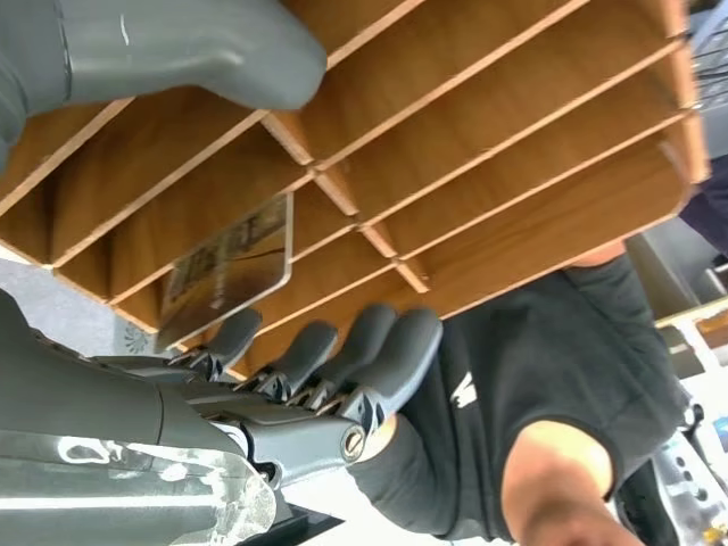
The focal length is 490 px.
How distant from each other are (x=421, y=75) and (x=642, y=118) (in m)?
0.07

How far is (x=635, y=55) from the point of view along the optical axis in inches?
5.00

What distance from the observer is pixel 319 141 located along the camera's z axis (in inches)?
5.22

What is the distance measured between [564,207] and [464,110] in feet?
0.17

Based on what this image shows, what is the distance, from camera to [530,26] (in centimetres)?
11.6

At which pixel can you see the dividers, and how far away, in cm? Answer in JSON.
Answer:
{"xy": [518, 126], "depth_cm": 13.5}

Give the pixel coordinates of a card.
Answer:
[226,267]

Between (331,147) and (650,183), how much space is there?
0.336ft

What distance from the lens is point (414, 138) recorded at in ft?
0.48

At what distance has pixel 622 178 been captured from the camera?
0.541 ft

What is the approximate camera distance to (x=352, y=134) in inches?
5.07

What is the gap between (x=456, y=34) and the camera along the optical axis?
123mm

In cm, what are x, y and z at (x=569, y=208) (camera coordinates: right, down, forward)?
(6.7, -2.1, 16.9)

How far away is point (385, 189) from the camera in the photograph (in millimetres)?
146

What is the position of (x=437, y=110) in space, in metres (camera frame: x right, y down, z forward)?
(0.021, -0.047, 0.145)
